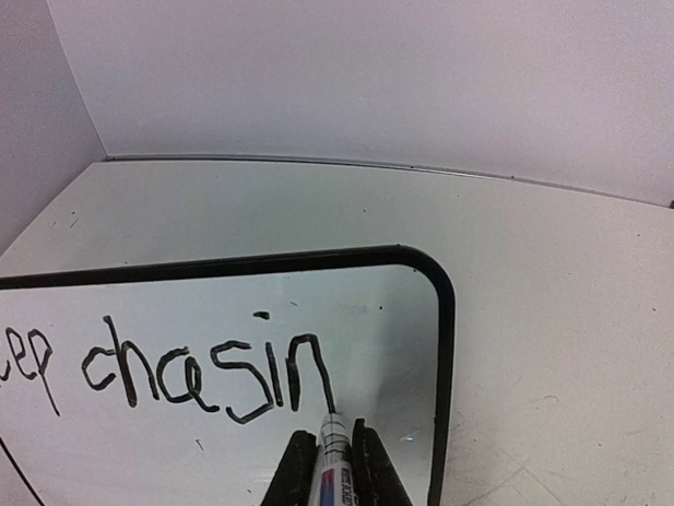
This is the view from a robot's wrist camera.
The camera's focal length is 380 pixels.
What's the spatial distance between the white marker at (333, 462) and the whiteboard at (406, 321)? 60 millimetres
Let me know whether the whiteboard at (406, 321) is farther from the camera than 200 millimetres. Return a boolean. False
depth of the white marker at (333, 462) 79 millimetres
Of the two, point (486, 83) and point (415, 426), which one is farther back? Point (486, 83)
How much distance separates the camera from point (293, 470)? 74 millimetres
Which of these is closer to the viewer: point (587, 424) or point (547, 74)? Point (587, 424)
